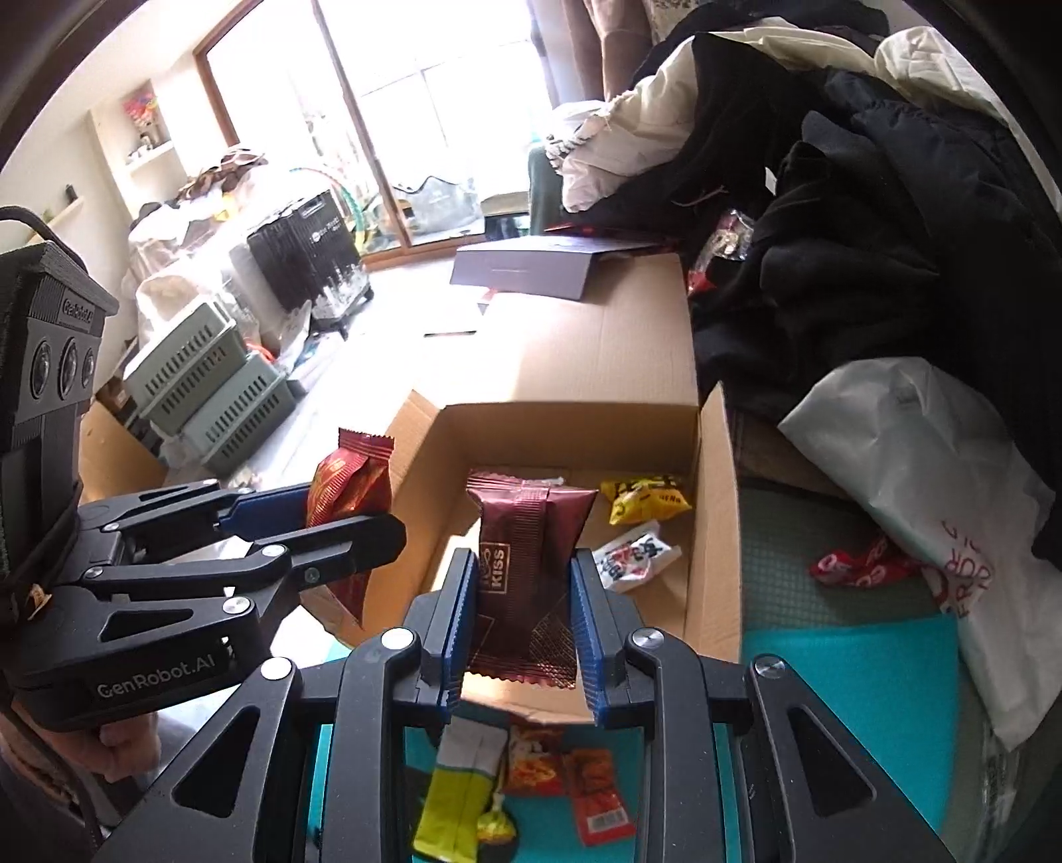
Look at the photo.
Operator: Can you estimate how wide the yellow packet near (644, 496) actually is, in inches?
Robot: 1.4 in
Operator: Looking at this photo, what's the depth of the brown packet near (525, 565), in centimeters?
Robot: 11.4 cm
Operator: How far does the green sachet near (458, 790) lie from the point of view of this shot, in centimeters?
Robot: 22.0 cm
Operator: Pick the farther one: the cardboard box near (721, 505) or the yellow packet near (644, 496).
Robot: The yellow packet
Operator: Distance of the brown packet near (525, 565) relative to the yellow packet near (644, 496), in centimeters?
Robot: 21.8 cm
